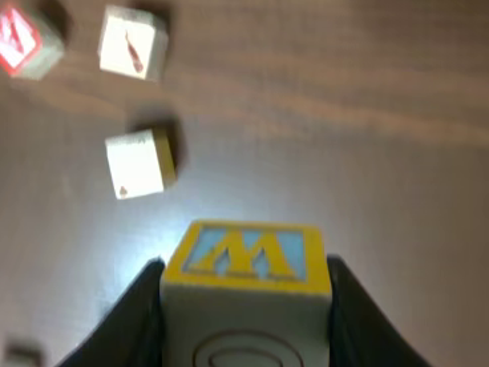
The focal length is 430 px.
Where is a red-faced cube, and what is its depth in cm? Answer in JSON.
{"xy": [24, 45], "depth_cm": 26.3}
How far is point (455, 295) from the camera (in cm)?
27.0
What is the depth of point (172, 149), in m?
0.286
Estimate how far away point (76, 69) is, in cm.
29.1
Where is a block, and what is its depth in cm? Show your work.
Location: (246, 279)
Edges: (161, 300), (330, 300)
Size in the image = 330 - 161 = 169 px
Real size ~ 3.0 cm
Distance from the camera = focal length * real size / size in the image = 430 * 3.0 / 169 = 7.6 cm
